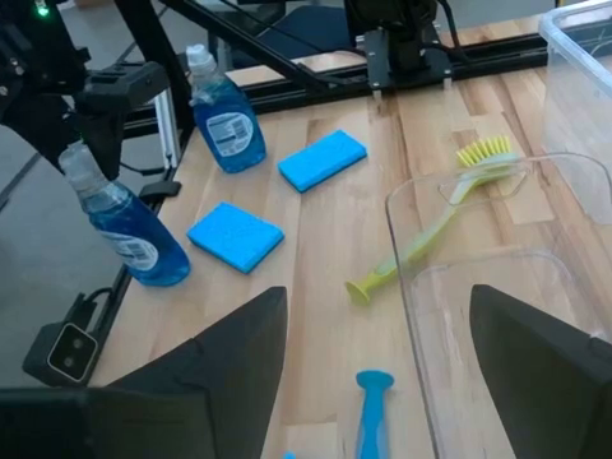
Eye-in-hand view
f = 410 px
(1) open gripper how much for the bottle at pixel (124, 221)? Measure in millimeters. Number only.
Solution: 47
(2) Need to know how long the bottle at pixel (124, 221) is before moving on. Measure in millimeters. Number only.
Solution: 170
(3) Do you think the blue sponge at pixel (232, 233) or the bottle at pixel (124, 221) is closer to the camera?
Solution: bottle
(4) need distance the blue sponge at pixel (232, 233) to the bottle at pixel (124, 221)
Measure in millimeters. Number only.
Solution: 117
